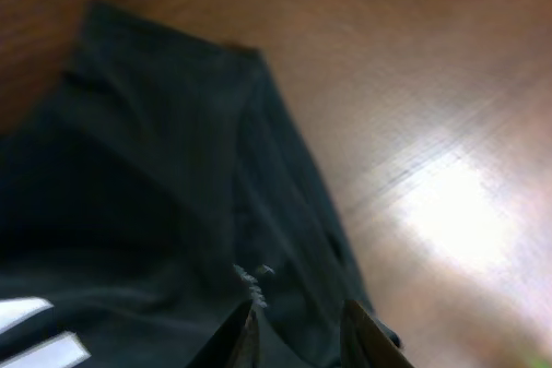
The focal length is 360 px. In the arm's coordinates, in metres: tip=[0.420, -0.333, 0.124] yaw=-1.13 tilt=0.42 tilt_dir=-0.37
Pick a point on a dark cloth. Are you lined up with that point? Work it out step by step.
Dark cloth: at (150, 186)
Spot straight below the gripper: (237, 214)
Error right in the image: about -0.046 m
Error up in the image: about 0.020 m
Image right, in the arm's axes = (cos(yaw), sin(yaw)) = (cos(-1.13), sin(-1.13)) = (0.427, -0.904)
Image up, in the arm's axes = (-sin(yaw), cos(yaw)) = (0.904, 0.427)
Move = error right * image right + error up * image up = -0.046 * (0.427, -0.904) + 0.020 * (0.904, 0.427) = (-0.002, 0.050) m
Target = tip + move = (0.420, -0.333) + (-0.002, 0.050) = (0.418, -0.283) m
Distance to move = sqrt((-0.002)^2 + 0.050^2) = 0.050 m
Lined up (within 0.02 m)? 0.050 >= 0.02, so no
